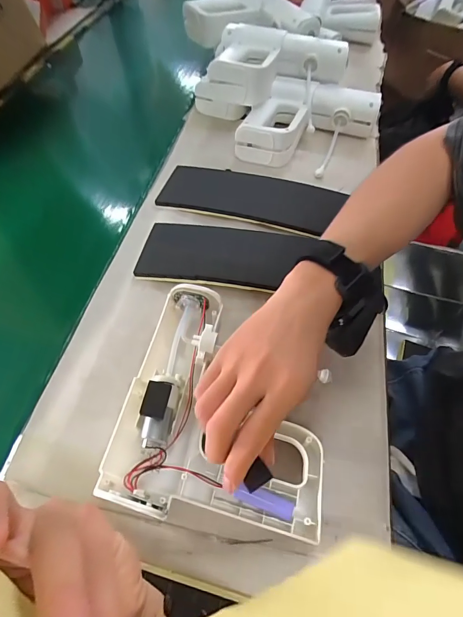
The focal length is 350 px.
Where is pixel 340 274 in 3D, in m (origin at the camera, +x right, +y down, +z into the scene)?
(0.092, -0.028, 0.298)

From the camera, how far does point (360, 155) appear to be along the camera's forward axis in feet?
1.99

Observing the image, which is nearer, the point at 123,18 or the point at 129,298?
the point at 129,298

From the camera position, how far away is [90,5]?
98.7 centimetres

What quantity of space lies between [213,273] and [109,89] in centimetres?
117.0

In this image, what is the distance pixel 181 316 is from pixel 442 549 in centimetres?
34.8

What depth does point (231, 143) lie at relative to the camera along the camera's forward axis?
59.8cm

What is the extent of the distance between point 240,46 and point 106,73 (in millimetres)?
832

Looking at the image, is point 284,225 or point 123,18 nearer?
point 284,225

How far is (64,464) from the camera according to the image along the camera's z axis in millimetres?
319

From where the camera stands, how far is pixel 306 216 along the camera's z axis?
52.8cm

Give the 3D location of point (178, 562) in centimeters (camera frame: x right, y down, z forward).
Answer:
(-4.3, 20.3, 28.3)

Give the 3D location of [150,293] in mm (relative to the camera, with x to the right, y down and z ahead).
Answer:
(-97, -18, 428)

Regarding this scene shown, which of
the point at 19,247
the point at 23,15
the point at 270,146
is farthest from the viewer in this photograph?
the point at 19,247

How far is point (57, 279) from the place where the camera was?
3.398 ft

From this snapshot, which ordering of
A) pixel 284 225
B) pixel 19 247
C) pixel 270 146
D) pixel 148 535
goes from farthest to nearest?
pixel 19 247, pixel 270 146, pixel 284 225, pixel 148 535

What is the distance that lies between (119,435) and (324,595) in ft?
0.67

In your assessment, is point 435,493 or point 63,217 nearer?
point 435,493

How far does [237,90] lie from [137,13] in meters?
0.83

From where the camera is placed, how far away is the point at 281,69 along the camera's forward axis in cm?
59.1

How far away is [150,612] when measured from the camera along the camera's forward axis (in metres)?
0.19

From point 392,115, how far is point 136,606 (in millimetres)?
1135

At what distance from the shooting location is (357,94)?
0.57 meters
